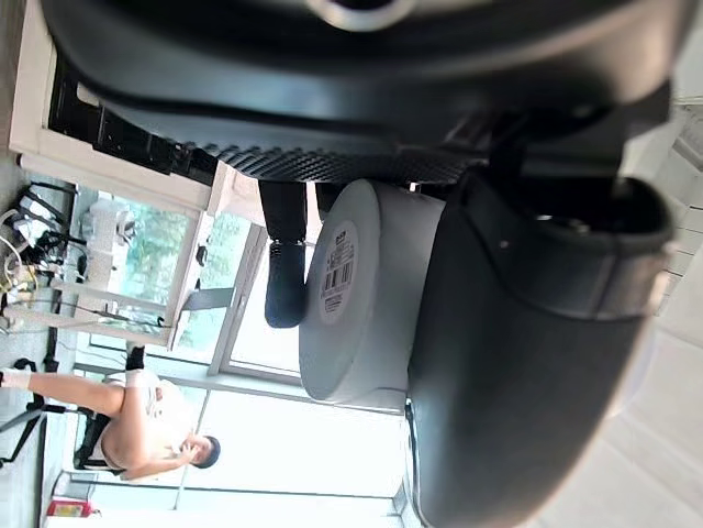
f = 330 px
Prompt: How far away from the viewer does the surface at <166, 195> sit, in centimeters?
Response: Depth: 141.4 cm.

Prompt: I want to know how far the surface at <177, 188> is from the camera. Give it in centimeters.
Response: Estimated at 141.7 cm.

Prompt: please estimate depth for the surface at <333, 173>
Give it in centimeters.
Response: Roughly 9.5 cm.

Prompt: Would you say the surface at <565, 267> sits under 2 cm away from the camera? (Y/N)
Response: N

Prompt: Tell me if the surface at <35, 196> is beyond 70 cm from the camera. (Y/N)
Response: Y

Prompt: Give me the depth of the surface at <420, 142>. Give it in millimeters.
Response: About 53 mm from the camera.

